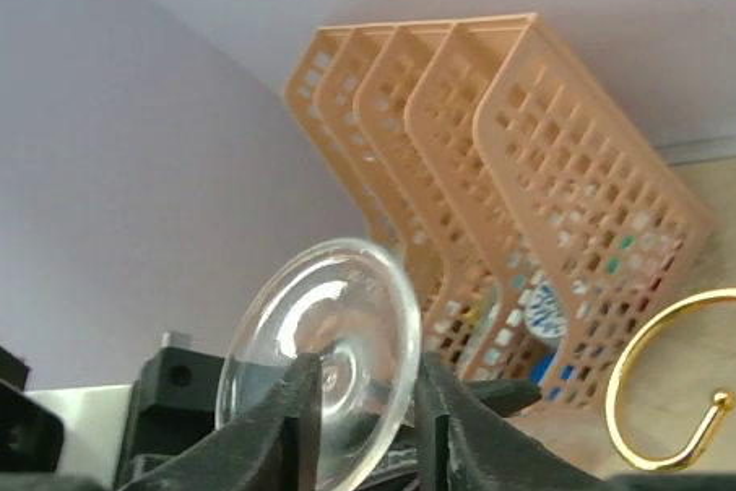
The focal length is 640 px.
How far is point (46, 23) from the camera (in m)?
0.645
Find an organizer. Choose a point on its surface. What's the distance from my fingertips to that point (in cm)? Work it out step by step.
Where the fingertips would meet: pixel (368, 364), depth: about 15.0 cm
Organizer: pixel (486, 158), depth: about 40.3 cm
Forward = object depth - fingertip depth = 40.3 - 15.0 = 25.3 cm
Right of the fingertips: about 7.3 cm
Down from the fingertips: about -10.3 cm
Distance = sqrt(forward^2 + right^2 + down^2) = sqrt(25.3^2 + 7.3^2 + (-10.3)^2) = 28.3 cm
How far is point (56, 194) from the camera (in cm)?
66.5
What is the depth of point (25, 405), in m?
0.188
